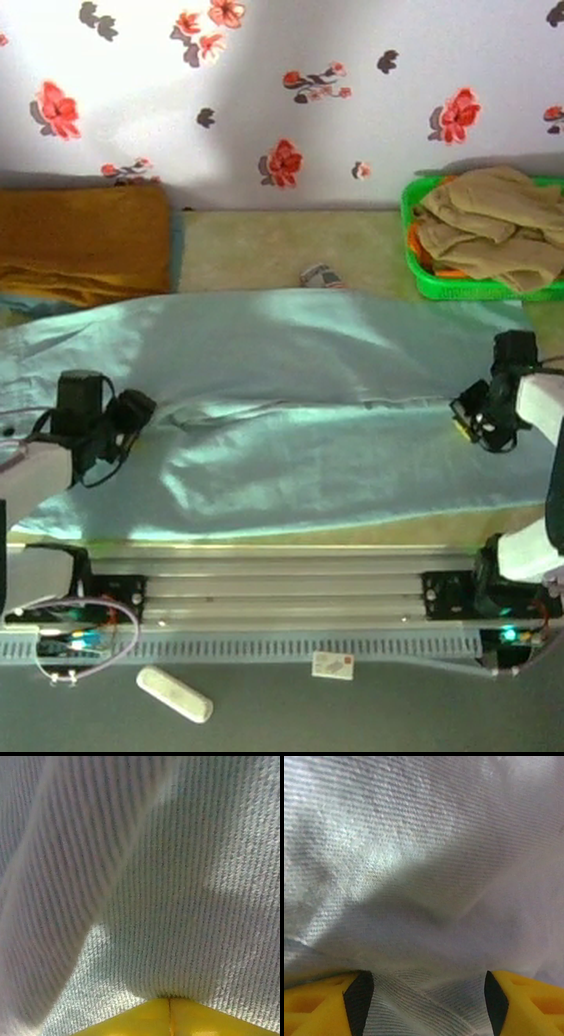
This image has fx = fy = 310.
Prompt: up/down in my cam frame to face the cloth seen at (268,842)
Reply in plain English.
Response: The gripper should go up.

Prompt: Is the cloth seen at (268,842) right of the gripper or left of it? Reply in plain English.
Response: The cloth seen at (268,842)? right.

